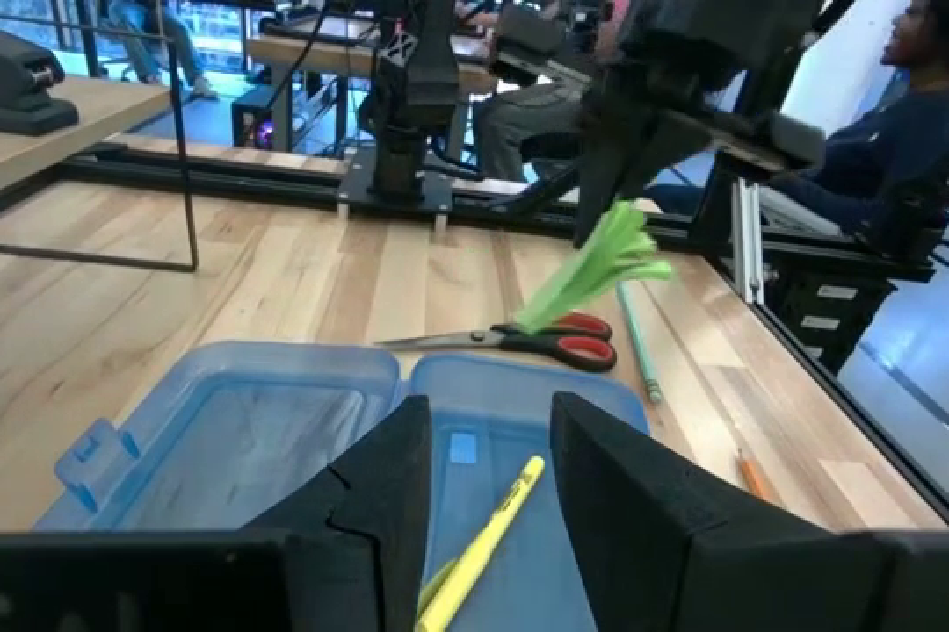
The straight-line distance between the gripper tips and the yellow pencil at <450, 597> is 0.171 m.
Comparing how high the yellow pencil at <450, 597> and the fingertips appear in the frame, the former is lower.
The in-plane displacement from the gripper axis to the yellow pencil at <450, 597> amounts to 0.005 m left and 0.142 m down.
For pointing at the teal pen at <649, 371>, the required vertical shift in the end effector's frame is down.
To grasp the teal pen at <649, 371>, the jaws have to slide right.
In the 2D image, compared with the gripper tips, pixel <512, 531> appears lower.
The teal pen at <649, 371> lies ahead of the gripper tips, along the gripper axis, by 0.296 m.
